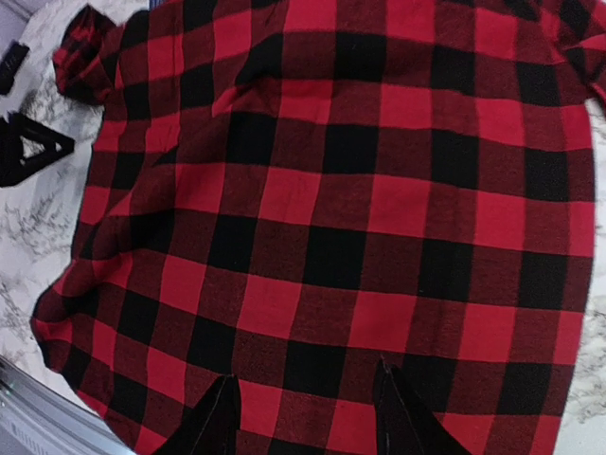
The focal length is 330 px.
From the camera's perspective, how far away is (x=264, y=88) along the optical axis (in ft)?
0.78

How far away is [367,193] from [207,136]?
125mm

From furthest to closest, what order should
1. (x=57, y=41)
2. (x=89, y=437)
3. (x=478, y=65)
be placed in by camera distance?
1. (x=57, y=41)
2. (x=89, y=437)
3. (x=478, y=65)

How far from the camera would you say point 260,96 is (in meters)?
0.24

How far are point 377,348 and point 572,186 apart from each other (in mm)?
190

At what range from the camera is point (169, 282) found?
9.85 inches

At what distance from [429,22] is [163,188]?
24.6 cm

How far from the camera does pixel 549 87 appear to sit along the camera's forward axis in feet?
0.65

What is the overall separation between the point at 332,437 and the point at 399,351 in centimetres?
7.9

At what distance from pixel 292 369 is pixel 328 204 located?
0.390ft

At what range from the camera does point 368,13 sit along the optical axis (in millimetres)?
207

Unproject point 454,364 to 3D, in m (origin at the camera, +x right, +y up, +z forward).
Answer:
(0.107, -0.094, 0.188)

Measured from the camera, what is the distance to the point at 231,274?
237 mm

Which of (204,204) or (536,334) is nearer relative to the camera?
(536,334)

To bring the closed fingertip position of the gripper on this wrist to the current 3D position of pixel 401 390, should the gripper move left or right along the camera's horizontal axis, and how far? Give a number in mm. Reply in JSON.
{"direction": "right", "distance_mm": 27}

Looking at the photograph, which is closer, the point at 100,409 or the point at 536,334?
the point at 536,334

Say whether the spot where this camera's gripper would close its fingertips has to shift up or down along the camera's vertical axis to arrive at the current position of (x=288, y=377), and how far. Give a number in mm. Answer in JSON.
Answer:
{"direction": "down", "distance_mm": 56}

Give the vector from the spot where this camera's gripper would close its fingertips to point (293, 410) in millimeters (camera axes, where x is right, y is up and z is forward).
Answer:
(-3, -80, 113)

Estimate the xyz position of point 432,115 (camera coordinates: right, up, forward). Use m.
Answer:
(0.102, 0.082, 0.220)

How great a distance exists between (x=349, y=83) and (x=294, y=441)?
272 mm

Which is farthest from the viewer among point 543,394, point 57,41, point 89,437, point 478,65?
point 57,41

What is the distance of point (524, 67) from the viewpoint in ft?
0.67

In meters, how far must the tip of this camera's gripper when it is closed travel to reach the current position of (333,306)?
0.12

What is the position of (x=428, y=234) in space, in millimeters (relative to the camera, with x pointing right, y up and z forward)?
(90, -7, 208)

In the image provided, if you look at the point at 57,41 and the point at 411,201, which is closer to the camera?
the point at 411,201

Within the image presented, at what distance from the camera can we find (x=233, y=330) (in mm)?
228

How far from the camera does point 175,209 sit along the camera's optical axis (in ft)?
0.83
